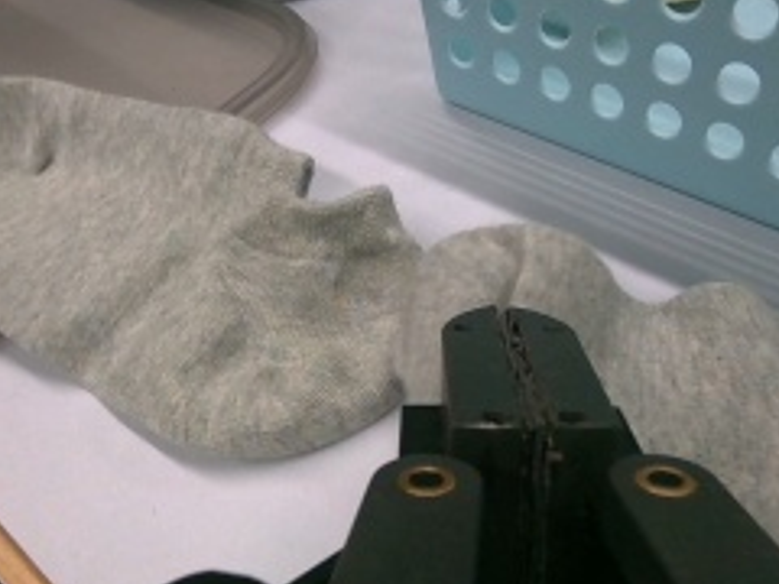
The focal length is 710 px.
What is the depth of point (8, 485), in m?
0.152
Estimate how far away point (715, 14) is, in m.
0.138
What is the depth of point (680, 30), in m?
0.145
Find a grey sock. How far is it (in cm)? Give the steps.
Pixel: (105, 215)
Edge pixels: (78, 381), (207, 116)
Apparent size = sqrt((207 - 78)**2 + (381 - 116)**2) = 295 px
Actual size ~ 7.6 cm
Depth = focal length * actual size / apparent size = 710 * 7.6 / 295 = 18.3 cm
